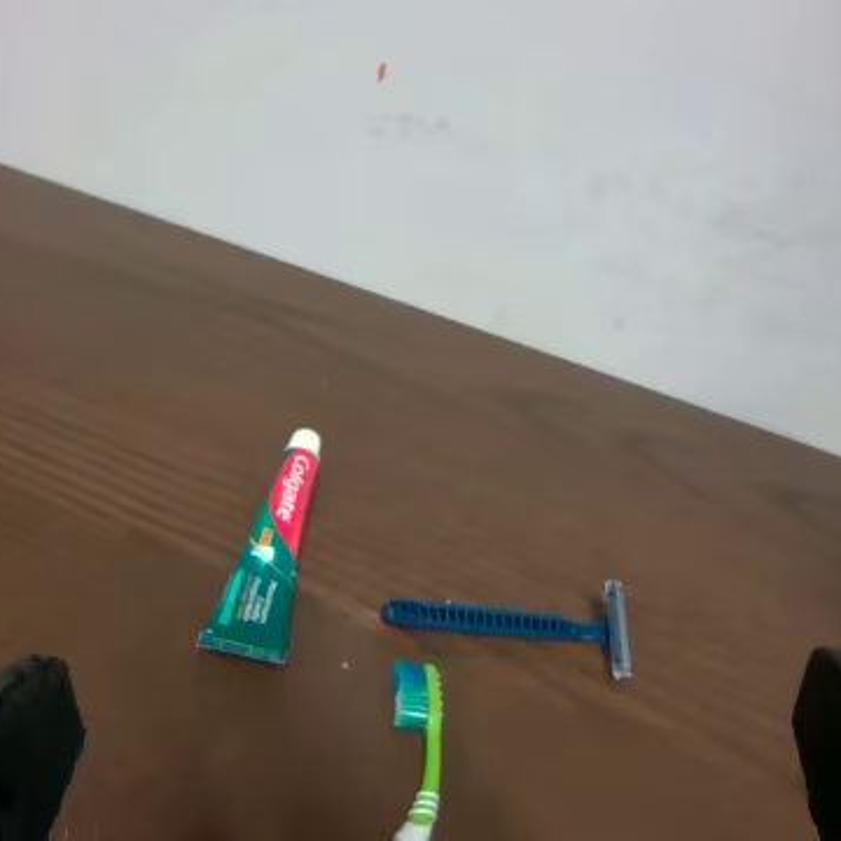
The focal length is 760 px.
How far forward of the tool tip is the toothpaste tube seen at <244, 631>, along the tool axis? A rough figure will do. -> 6 in.
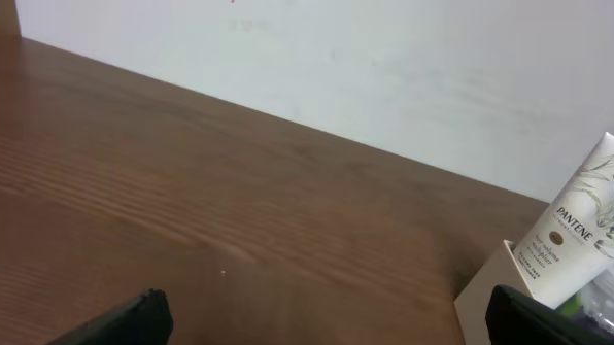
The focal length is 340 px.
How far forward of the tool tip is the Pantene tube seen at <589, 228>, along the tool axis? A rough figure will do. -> 5 in.
